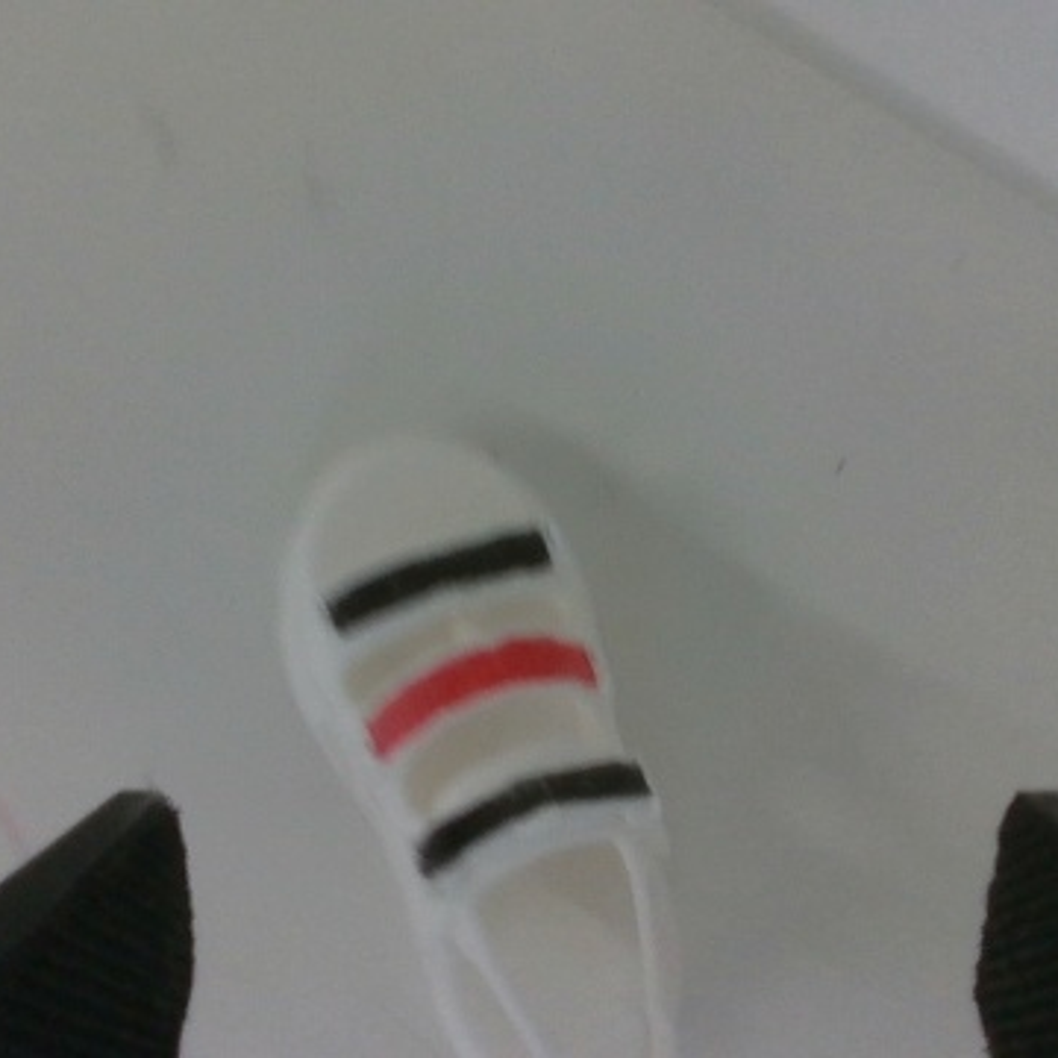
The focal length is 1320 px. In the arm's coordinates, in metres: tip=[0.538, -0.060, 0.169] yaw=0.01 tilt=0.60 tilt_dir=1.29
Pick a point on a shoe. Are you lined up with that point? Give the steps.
Shoe: at (474, 721)
Where the gripper would land if lowered vertically: (439, 869)
Gap right in the picture ~ 0.005 m
Gap up in the picture ~ 0.024 m
Picture right, in the arm's axes = (cos(yaw), sin(yaw)) = (cos(0.01), sin(0.01)) = (1.000, 0.010)
Picture up, in the arm's axes = (-sin(yaw), cos(yaw)) = (-0.010, 1.000)
Move = gap right * picture right + gap up * picture up = 0.005 * (1.000, 0.010) + 0.024 * (-0.010, 1.000) = (0.005, 0.024) m
Target = tip + move = (0.538, -0.060) + (0.005, 0.024) = (0.543, -0.036) m
Length of the move = sqrt(0.005**2 + 0.024**2) = 0.025 m
Lined up (within 0.02 m)? 0.025 >= 0.02, so no
